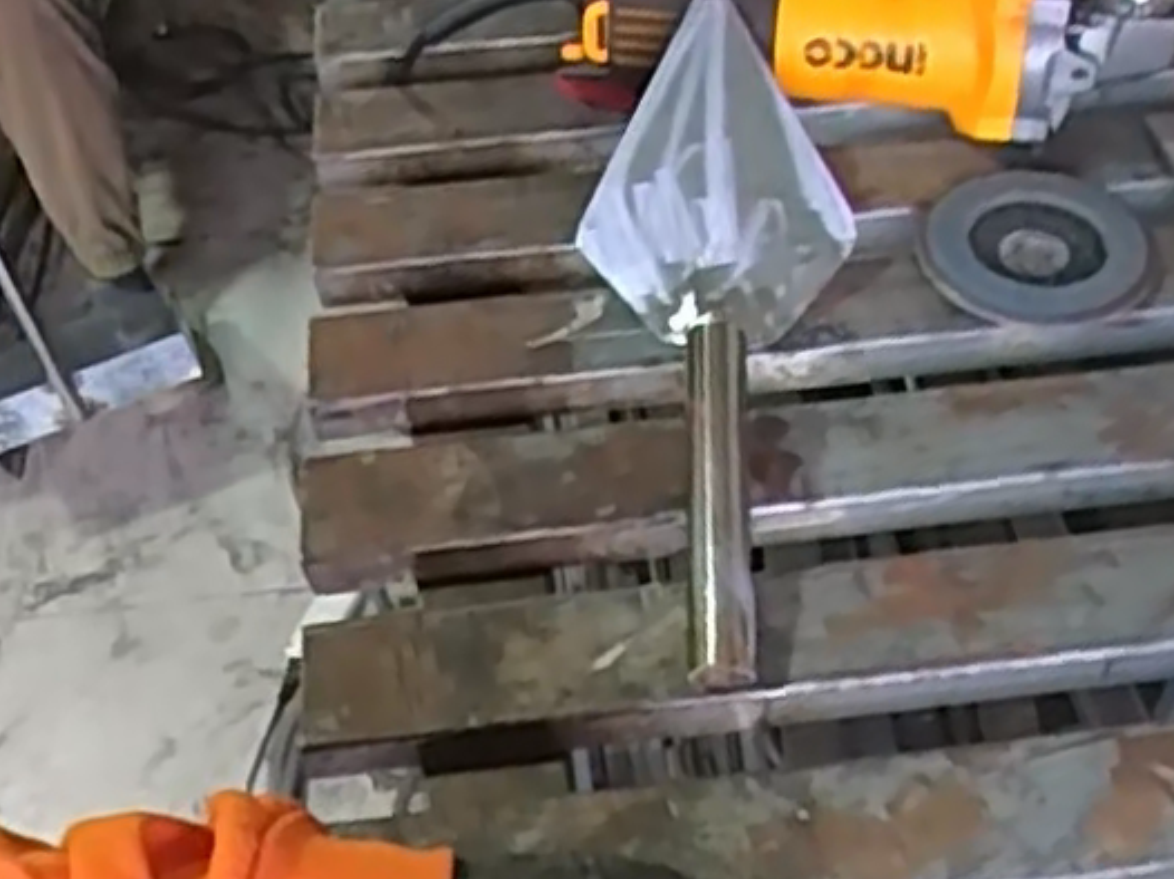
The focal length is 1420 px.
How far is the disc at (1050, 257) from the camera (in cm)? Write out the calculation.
Endpoints: (916, 250), (1154, 251)
Real span ≈ 9.9 cm
Apparent span = sqrt((1154 - 916)^2 + (251 - 250)^2) = 238 px
Distance from the camera = focal length * real span / apparent span = 1420 * 9.9 / 238 = 59.1 cm
